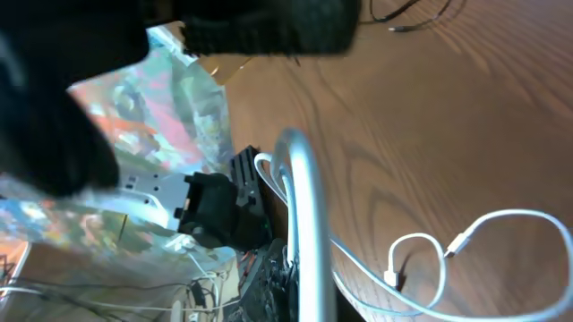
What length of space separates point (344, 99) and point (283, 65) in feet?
0.83

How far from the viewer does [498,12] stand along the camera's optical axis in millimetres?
435

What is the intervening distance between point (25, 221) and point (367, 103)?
1349 millimetres

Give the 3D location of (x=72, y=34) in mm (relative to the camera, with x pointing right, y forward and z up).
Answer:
(-63, 86, 38)

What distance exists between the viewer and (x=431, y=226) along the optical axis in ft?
1.13

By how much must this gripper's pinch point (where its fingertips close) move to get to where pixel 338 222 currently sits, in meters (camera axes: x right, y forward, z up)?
(0.080, 0.325, -0.056)

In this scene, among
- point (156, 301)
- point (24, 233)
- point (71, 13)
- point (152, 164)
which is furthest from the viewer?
point (156, 301)

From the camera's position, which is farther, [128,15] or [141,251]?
[141,251]

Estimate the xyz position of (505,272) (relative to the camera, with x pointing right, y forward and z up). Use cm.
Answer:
(21.9, 28.4, -11.2)

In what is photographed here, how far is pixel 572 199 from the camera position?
0.28m

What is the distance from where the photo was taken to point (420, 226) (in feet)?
1.15

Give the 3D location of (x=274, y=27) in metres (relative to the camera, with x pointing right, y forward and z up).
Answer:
(-0.003, 0.083, 0.038)

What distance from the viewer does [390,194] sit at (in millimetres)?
393

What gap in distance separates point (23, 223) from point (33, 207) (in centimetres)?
11.0

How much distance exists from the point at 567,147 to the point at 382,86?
25.9cm

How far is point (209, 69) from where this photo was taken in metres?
0.85

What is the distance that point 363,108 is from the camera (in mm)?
499

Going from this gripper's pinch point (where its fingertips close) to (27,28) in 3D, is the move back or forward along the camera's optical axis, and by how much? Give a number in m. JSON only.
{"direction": "back", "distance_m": 0.017}

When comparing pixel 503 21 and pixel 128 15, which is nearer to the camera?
pixel 128 15

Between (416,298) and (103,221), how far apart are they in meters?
1.27

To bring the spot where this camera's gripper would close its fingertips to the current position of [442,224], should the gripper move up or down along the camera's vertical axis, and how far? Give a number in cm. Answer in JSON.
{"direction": "down", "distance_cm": 4.2}

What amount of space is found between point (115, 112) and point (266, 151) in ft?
1.90

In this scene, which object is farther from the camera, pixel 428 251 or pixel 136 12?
pixel 428 251

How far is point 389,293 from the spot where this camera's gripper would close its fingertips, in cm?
29.5

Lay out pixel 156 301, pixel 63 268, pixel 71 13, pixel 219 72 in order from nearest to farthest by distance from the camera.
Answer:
pixel 71 13
pixel 219 72
pixel 63 268
pixel 156 301

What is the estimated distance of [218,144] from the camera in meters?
1.06

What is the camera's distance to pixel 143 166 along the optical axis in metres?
1.06
